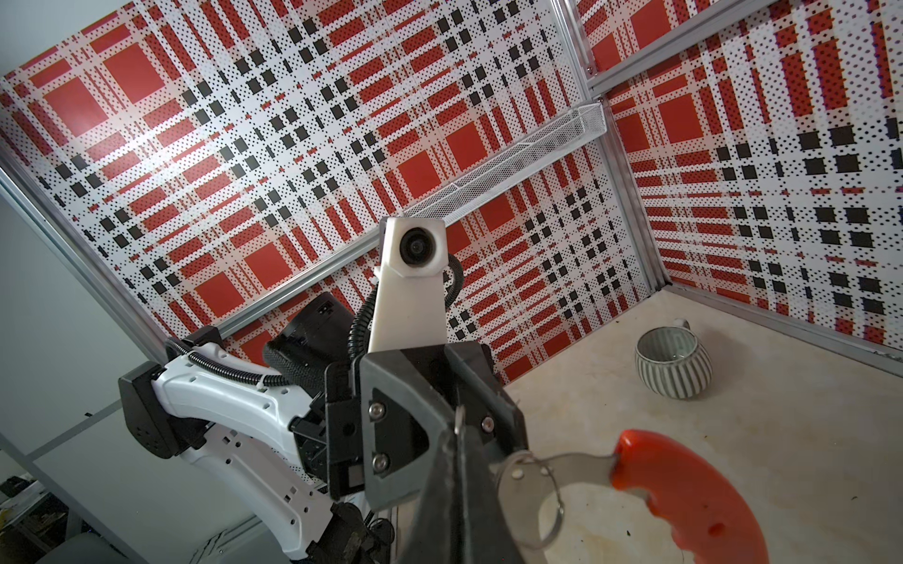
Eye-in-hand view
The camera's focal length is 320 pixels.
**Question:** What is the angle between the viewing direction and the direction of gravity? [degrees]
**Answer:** 74

